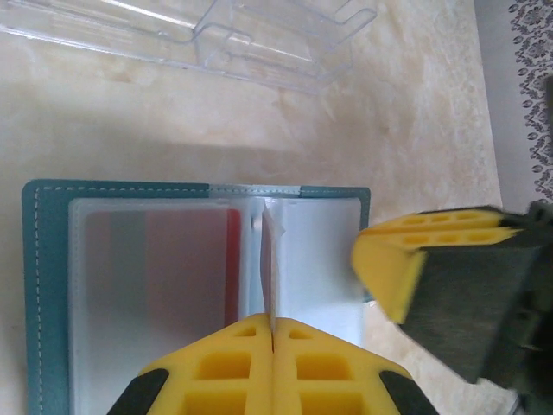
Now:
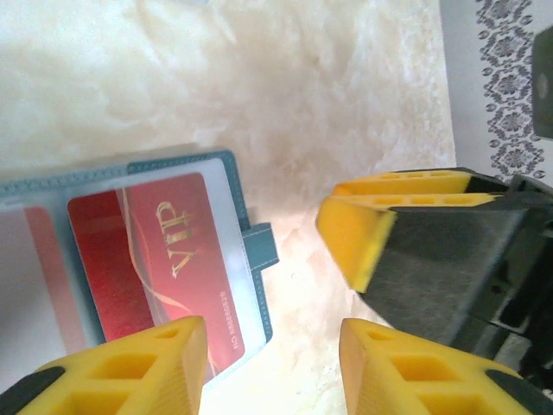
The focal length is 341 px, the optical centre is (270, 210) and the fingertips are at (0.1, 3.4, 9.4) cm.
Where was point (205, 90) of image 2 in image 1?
[315, 153]
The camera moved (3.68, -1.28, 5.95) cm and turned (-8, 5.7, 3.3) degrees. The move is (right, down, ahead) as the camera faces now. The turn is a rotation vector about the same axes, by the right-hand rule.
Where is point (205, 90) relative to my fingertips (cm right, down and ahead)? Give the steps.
Match in image 1: (315, 153)
Lens distortion: small
With the camera's turn undone = (315, 153) rotated by (8, -5.7, -3.3) degrees = (277, 102)
Disparity in x = 277 − 205 = 72 px
Pixels from centre = 277 − 270 = 7 px
Depth = (focal length × move right − pixels from centre × move ahead) / disparity = (341 × 3.68 − 7 × 5.95) / 72 = (1254.88 − 41.65) / 72 = 1213.23 / 72 = 16.9 cm
Right of the camera = (x − centre x) × depth / focal length = (205 − 270) × 16.9 / 341 = -3.2 cm
Down from the camera = (y − centre y) × depth / focal length = (90 − 210) × 16.9 / 341 = -5.9 cm
From the fingertips = (right, down, depth) − fingertips = (-3.2, -5.9, 16.9) − (0.1, 3.4, 9.4) = (-3.3, -9.3, 7.5) cm
Between the fingers? no
